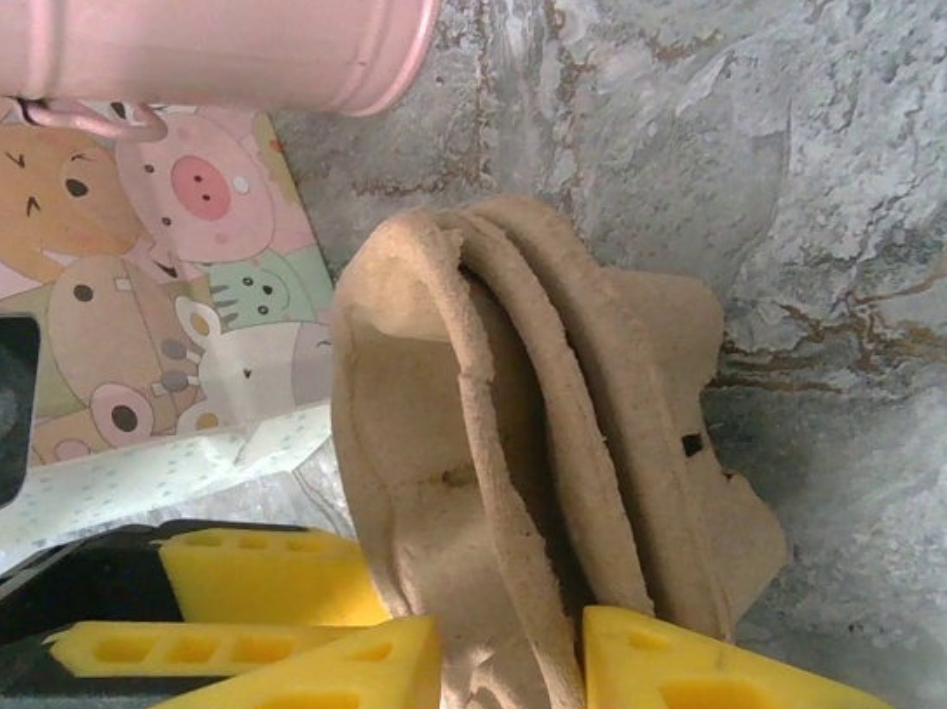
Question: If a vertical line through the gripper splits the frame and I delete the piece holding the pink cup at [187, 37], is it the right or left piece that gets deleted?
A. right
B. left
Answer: B

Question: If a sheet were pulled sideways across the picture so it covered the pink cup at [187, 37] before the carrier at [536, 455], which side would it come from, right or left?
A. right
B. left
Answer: B

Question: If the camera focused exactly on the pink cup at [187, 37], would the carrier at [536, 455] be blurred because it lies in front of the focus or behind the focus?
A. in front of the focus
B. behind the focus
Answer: A

